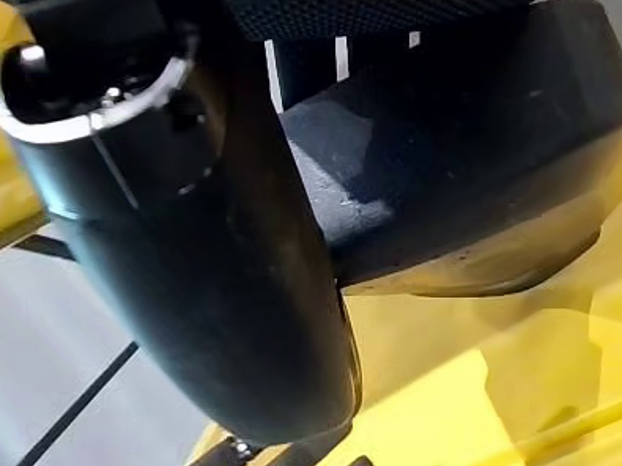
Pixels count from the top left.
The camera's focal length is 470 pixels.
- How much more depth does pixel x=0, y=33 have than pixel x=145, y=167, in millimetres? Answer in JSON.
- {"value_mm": 143}
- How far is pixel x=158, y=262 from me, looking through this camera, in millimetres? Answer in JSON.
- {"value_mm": 65}
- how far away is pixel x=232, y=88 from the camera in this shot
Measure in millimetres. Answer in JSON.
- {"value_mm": 61}
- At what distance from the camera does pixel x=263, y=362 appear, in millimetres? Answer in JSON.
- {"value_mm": 80}
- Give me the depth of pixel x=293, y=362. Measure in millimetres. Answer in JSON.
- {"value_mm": 83}
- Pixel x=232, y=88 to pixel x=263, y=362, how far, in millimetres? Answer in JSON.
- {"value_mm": 45}
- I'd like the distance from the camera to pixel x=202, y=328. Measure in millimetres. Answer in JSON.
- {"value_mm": 73}
